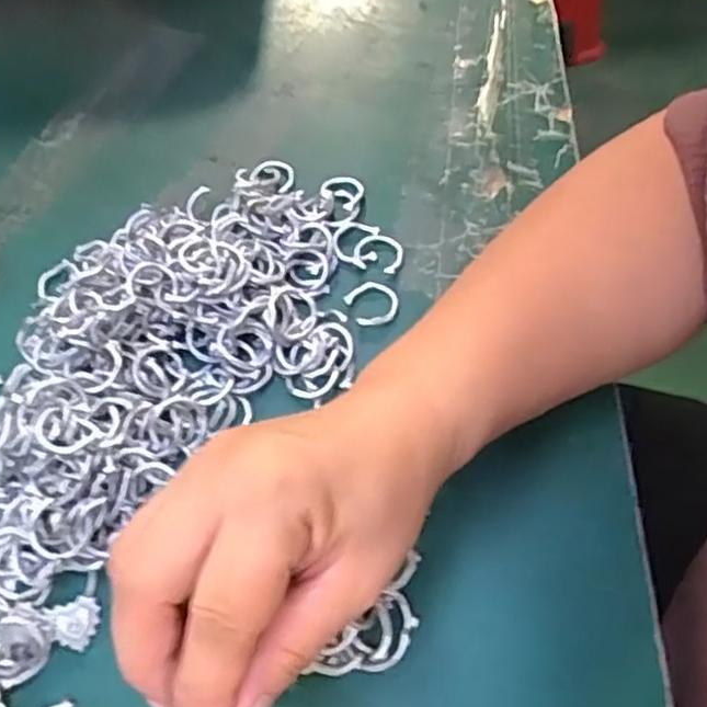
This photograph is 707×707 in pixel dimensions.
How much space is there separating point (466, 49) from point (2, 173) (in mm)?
296

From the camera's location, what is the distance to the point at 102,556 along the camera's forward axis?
0.32m

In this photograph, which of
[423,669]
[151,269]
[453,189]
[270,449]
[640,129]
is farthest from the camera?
[453,189]

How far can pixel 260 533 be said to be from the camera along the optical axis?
210 mm

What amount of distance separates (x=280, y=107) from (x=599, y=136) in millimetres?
1138

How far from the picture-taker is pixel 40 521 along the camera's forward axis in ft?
1.05

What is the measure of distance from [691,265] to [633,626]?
0.15 m

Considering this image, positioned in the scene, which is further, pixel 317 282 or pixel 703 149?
pixel 317 282

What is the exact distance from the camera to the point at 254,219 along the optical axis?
0.40 m

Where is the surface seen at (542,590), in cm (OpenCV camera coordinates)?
(7.8, 9.7, 31.2)

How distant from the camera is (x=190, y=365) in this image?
36.7 cm

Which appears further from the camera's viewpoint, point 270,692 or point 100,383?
point 100,383

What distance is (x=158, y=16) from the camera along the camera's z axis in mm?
503

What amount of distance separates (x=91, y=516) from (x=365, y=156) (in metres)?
0.23

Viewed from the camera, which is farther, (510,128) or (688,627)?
(510,128)

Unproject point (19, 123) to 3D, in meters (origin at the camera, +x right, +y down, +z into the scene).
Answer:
(-0.209, -0.145, 0.463)

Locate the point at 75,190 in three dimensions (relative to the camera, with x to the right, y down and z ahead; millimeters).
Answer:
(-164, -97, 437)

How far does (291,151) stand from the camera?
425 millimetres

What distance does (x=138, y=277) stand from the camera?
1.218 feet

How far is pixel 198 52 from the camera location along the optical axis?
478 millimetres

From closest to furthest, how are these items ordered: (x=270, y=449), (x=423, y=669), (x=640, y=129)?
(x=270, y=449), (x=423, y=669), (x=640, y=129)

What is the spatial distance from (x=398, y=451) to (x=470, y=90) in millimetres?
282

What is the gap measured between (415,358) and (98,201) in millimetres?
246
